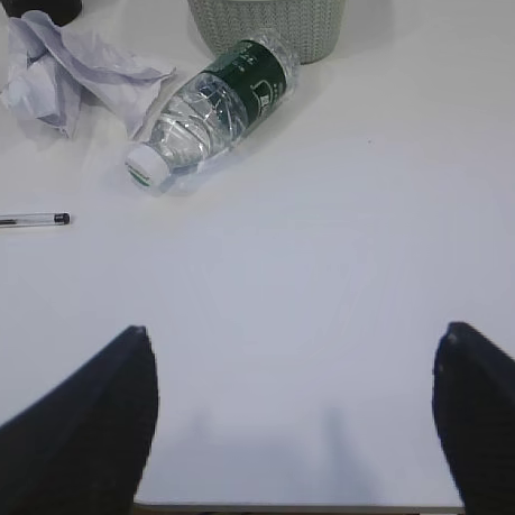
A hand reaching in from which edge of the photo is more likely to knock the paper located at column 56, row 63, right or left? left
When the paper located at column 56, row 63 is dragged toward the photo's centre, which side of it leads, left or right? right
